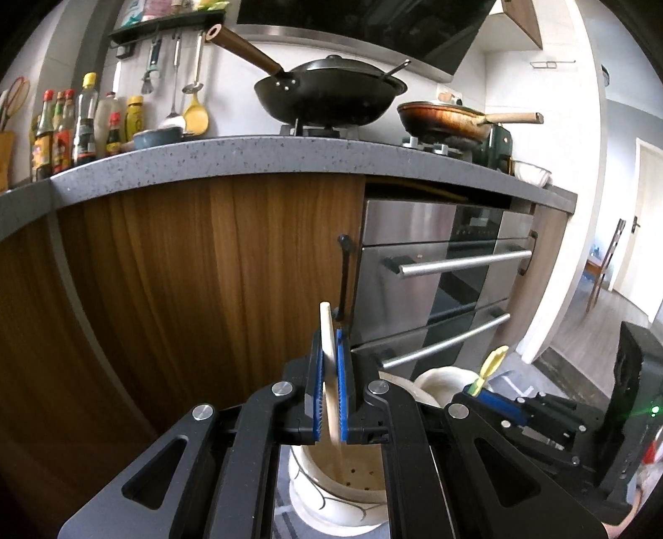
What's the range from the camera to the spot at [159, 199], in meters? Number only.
0.261
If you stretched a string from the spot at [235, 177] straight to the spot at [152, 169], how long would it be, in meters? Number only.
0.106
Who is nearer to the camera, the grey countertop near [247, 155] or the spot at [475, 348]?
grey countertop near [247, 155]
